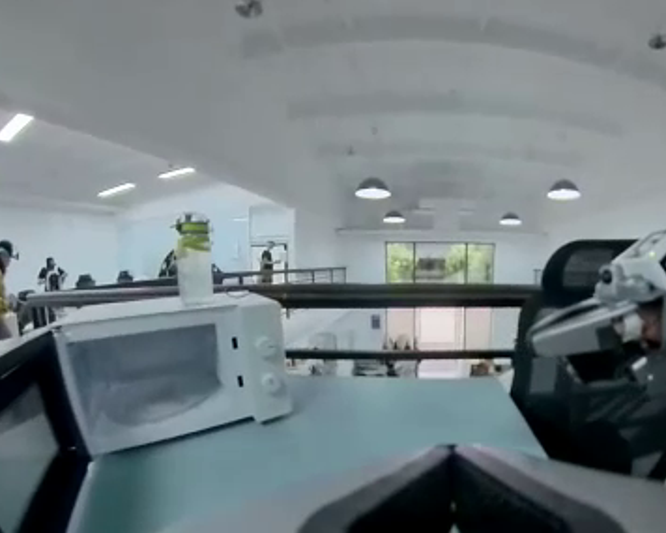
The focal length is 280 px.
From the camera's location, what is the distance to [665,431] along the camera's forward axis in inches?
7.28

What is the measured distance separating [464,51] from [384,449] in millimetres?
3857

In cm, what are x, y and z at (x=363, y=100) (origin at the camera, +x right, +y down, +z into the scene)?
(30.5, -232.8, 379.3)

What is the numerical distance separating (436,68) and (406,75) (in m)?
0.39

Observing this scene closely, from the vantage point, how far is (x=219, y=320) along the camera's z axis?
0.57m

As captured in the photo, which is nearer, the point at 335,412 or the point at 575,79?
the point at 335,412

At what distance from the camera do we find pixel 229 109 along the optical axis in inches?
134.11

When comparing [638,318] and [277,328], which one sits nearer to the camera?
[638,318]

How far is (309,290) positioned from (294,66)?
11.619 feet

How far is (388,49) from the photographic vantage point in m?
2.94

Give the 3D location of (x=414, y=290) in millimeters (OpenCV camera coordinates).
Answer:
(244, 72, 839)

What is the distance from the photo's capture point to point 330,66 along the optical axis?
3.31 meters

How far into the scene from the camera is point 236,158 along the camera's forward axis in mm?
3741

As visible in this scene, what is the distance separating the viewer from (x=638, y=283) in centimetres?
15.6

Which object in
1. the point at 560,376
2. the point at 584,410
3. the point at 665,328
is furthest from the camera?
the point at 560,376

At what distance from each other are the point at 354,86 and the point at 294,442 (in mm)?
4116

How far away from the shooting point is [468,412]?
20.87 inches

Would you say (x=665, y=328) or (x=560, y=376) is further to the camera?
(x=560, y=376)

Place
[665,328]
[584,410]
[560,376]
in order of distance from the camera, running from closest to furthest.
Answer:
1. [665,328]
2. [584,410]
3. [560,376]

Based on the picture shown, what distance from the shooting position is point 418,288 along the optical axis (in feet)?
2.76

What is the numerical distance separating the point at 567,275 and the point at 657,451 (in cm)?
42.9

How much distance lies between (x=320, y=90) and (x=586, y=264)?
4.09m

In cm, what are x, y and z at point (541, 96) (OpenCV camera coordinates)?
(253.8, -244.6, 286.3)
